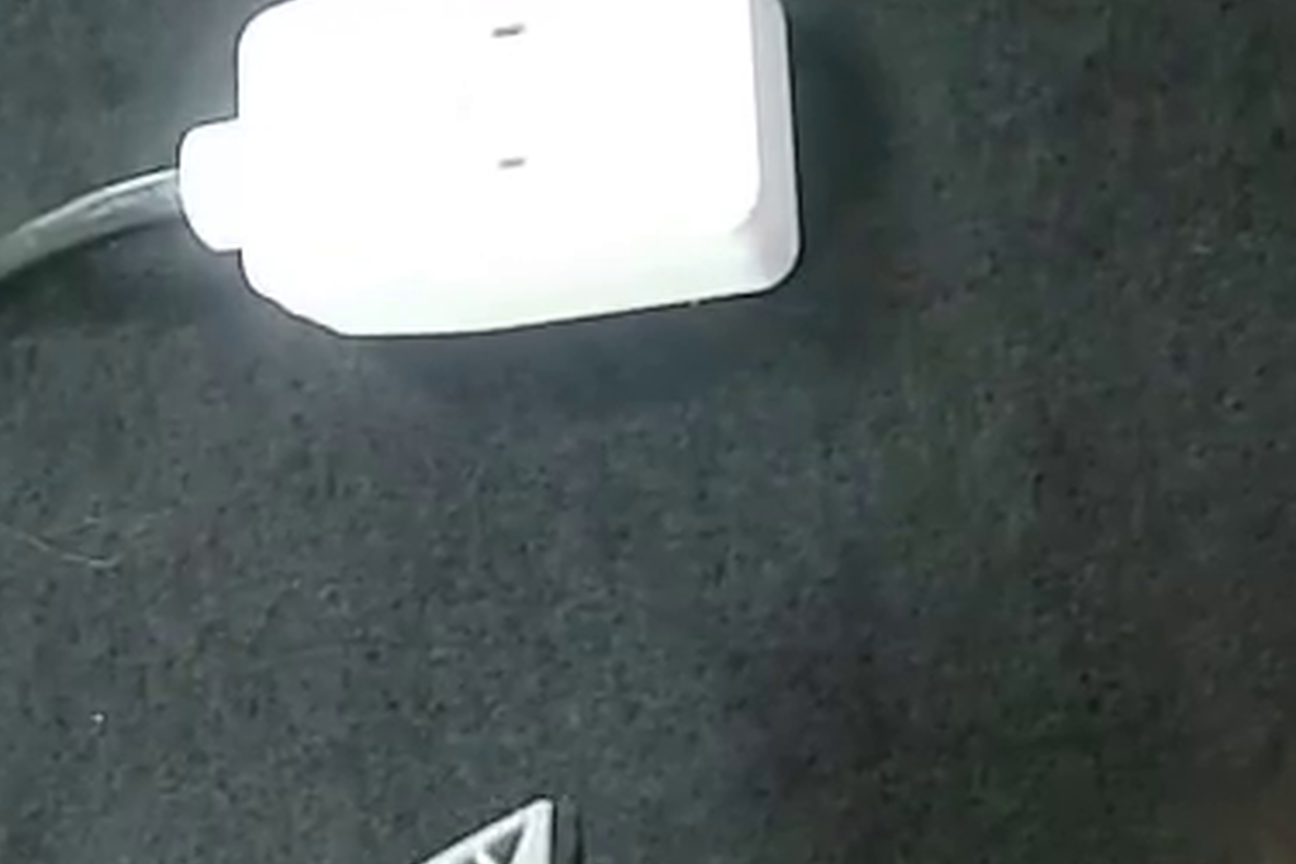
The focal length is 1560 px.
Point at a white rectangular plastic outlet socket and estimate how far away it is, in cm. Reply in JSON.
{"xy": [516, 119], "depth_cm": 11.7}
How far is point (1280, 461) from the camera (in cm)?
11.5
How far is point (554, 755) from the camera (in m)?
0.13
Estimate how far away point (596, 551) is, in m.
0.13
